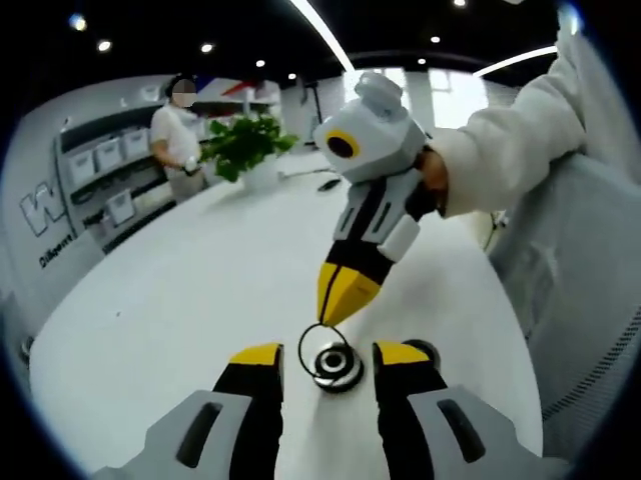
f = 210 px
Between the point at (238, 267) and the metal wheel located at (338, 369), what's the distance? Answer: roughly 9.4 inches
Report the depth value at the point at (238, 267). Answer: roughly 12.7 inches
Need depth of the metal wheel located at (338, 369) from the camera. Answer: roughly 5.6 inches
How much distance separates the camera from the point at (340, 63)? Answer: roughly 136.2 inches
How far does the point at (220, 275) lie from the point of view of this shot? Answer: roughly 12.2 inches
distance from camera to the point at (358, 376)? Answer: roughly 5.6 inches
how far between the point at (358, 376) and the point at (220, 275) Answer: roughly 10.3 inches
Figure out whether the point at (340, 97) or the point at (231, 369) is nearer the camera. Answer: the point at (231, 369)
